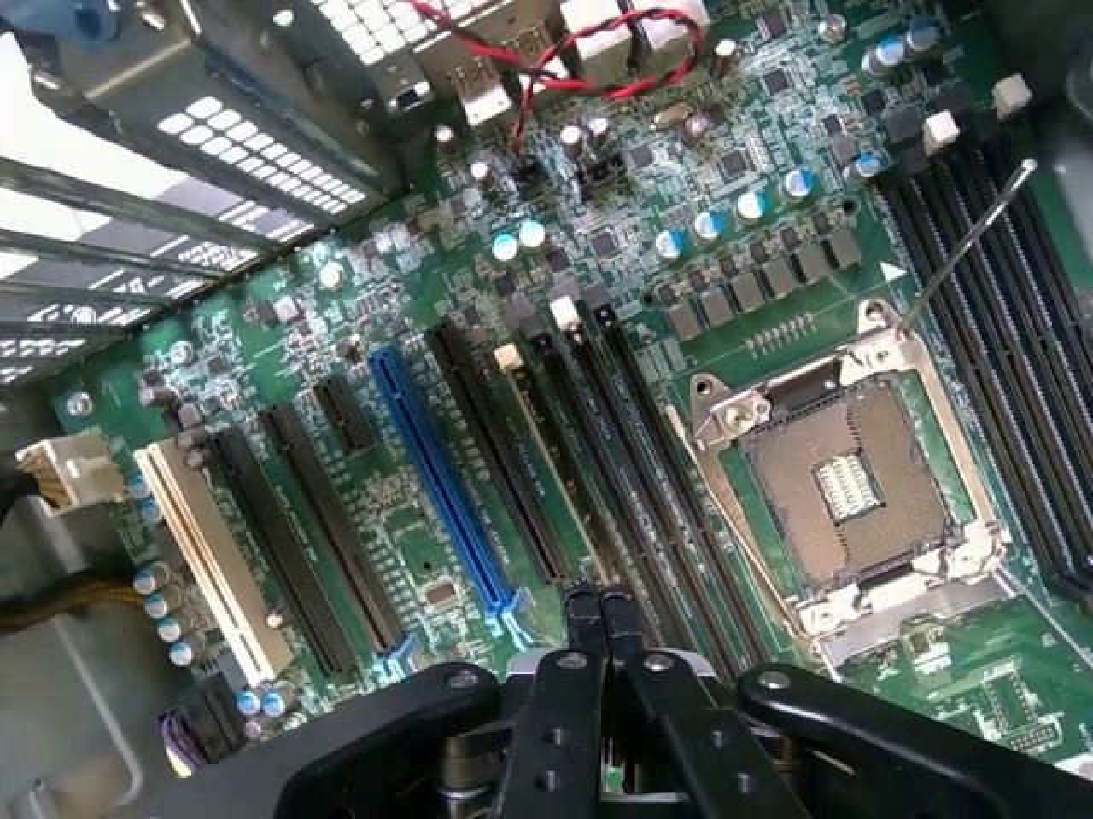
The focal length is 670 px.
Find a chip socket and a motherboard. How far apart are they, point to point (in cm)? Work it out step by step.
Chip socket: pixel (856, 504), depth ≈ 21.1 cm
Motherboard: pixel (612, 357), depth ≈ 21.2 cm
Offset in the image plane ≈ 9.0 cm
Depth offset = 21.2 - 21.1 = 0.1 cm
Straight-line distance = sqrt(offset in the image plane^2 + depth offset^2) = sqrt(9.0^2 + 0.1^2) = 9.0 cm
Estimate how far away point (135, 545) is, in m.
0.232
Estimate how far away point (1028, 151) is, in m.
0.196
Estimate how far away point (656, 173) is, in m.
0.206
